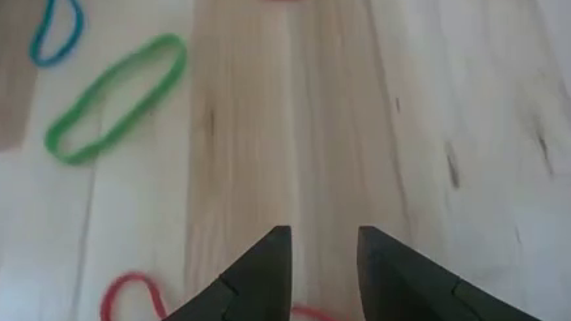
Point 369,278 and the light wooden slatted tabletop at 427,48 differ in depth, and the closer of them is point 369,278.
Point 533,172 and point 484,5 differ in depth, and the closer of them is point 533,172.
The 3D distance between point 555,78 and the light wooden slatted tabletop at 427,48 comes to 4.1 cm.
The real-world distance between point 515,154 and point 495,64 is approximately 3.3 cm.
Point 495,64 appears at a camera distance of 14.1 cm.
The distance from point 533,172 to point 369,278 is 6.7 cm.
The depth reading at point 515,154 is 12.8 cm.
